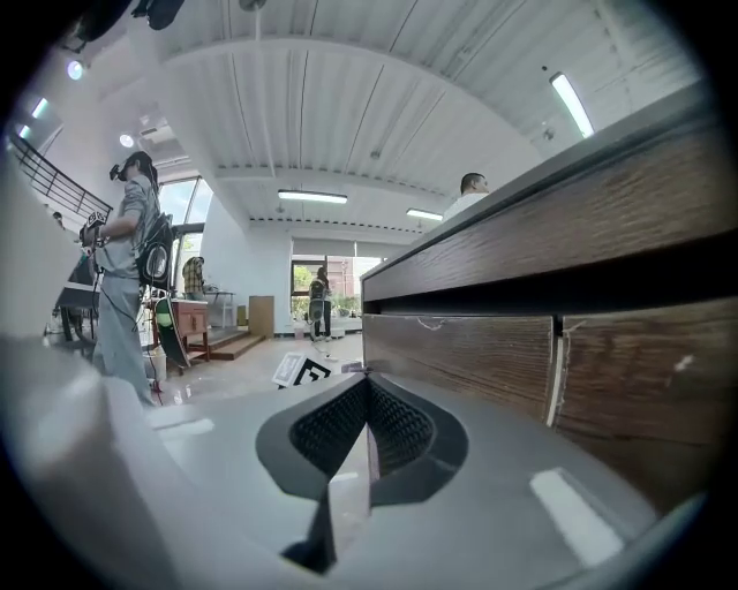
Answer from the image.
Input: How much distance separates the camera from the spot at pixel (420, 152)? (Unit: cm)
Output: 216 centimetres.
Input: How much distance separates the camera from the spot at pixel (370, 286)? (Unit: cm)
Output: 39 centimetres.
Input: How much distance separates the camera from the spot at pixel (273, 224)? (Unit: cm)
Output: 398 centimetres.
